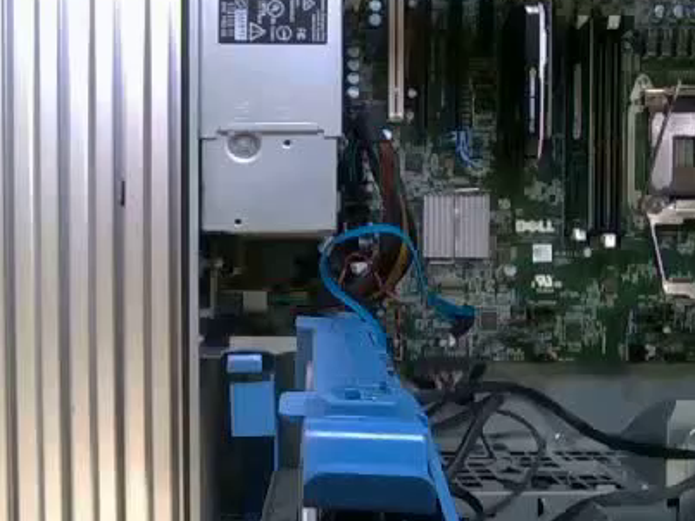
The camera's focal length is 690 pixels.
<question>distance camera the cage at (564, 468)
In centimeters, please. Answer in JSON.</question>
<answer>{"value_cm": 43.5}</answer>
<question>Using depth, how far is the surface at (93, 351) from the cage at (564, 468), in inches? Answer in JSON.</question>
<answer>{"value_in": 12.8}</answer>
